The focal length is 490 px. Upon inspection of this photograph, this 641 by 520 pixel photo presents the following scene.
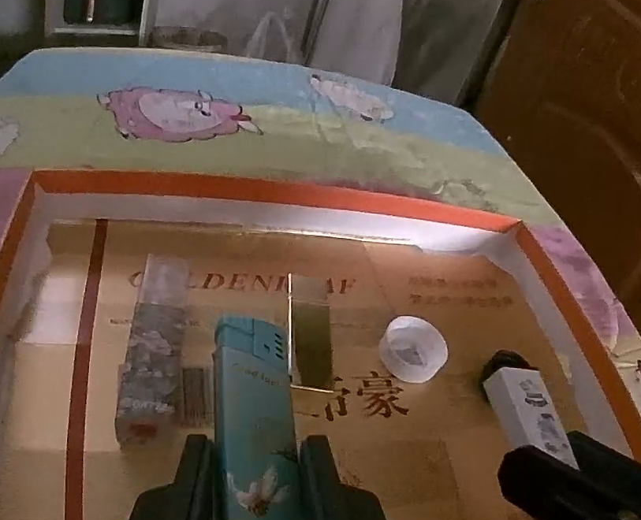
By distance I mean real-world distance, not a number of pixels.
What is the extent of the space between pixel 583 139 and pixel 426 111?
0.40 m

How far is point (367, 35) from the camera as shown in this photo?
128.9cm

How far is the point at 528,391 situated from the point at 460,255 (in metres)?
0.16

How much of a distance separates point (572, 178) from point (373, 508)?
839mm

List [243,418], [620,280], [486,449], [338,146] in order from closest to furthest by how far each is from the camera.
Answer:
[243,418] < [486,449] < [338,146] < [620,280]

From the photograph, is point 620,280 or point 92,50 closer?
point 92,50

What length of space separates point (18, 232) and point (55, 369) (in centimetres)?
6.8

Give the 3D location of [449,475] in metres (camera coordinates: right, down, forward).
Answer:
(0.057, 0.088, 0.184)

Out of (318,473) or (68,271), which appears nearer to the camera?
(318,473)

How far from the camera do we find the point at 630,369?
0.953 ft

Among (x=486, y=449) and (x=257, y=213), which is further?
(x=257, y=213)

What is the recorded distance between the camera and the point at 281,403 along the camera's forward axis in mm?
128

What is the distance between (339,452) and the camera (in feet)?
0.58

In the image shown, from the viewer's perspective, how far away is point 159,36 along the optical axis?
5.400 ft

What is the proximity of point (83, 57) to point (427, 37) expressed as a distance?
1335 millimetres

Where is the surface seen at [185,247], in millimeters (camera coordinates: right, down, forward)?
(-68, -7, 241)

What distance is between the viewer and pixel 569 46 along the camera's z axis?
783 millimetres

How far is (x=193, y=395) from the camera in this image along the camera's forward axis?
6.96 inches

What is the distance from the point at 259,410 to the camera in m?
0.12

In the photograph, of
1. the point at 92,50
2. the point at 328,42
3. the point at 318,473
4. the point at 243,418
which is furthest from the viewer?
the point at 328,42

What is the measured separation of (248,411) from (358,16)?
4.501ft

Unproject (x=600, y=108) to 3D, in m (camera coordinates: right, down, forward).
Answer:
(0.487, -0.274, 0.708)

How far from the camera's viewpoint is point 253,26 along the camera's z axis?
5.965 feet
